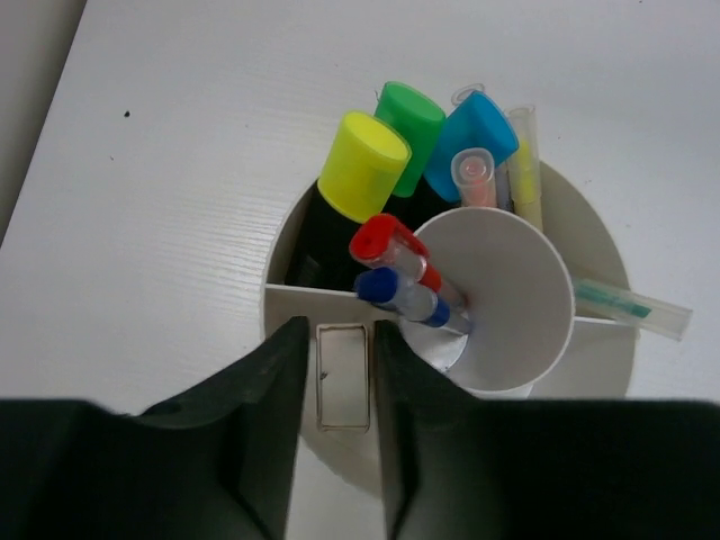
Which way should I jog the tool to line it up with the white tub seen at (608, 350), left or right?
right

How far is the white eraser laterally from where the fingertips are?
right by 2 millimeters

